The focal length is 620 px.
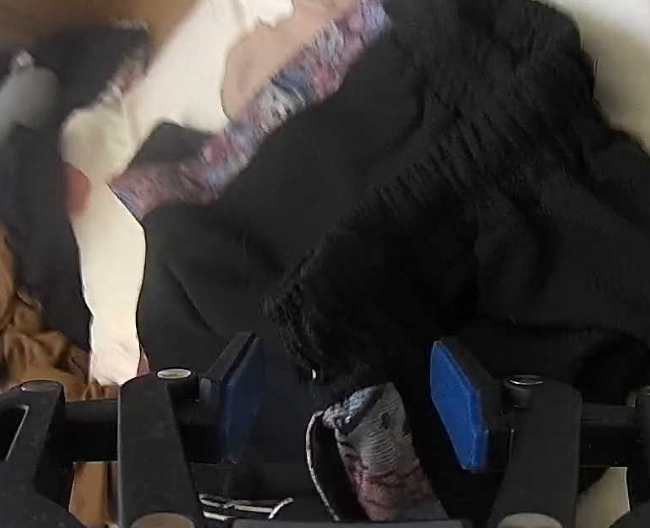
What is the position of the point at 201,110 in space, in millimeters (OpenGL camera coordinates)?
(-101, 124, -492)

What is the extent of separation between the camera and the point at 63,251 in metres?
0.586

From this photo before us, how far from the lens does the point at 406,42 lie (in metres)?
0.297

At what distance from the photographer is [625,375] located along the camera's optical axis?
18.0cm

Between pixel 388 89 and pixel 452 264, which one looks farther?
pixel 388 89

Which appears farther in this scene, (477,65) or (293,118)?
(293,118)

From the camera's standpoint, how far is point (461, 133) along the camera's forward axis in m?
0.220

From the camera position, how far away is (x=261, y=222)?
38.5 centimetres

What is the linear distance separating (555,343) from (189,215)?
0.287m

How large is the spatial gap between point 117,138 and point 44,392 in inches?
21.79

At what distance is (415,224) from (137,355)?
360 mm

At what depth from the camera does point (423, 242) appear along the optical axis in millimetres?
223

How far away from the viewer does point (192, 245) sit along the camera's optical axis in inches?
15.99

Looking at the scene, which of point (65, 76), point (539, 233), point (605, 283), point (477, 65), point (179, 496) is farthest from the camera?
point (65, 76)

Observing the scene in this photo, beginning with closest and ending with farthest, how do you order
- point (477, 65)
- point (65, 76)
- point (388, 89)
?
point (477, 65) → point (388, 89) → point (65, 76)

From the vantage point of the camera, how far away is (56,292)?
1.955 feet

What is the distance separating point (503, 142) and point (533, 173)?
1.6 cm

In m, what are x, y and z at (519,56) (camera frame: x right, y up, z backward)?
(0.084, 0.089, -0.250)

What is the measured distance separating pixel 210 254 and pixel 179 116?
179 millimetres

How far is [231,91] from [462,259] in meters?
0.294

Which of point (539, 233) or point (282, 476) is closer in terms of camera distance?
point (539, 233)

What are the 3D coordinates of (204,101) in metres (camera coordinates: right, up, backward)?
(-0.099, 0.131, -0.491)

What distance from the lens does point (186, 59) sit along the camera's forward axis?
53.2 cm
